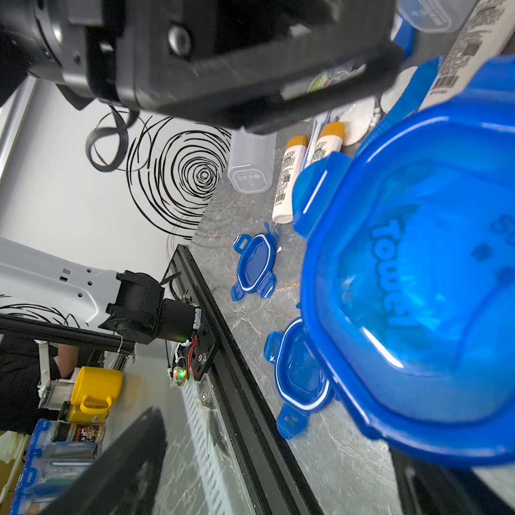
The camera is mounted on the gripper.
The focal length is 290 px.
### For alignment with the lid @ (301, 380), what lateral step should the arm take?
2.2 centimetres right.

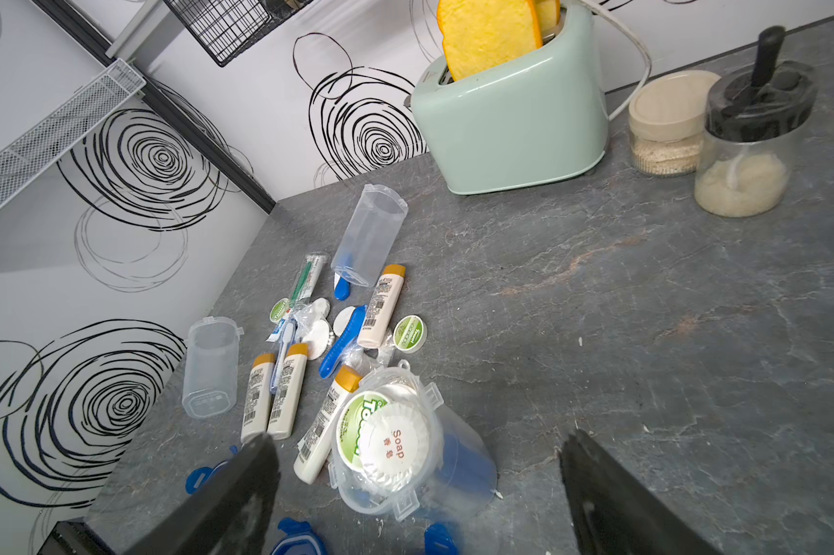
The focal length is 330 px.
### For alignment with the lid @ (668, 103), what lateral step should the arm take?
24.9 centimetres right.

